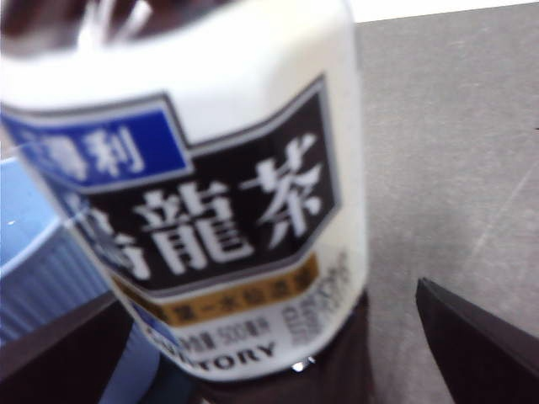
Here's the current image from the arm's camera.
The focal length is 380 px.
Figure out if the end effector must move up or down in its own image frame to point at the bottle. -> Looks like up.
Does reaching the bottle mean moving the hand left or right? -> Left, judging by the image.
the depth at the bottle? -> Looks like 5.0 cm.
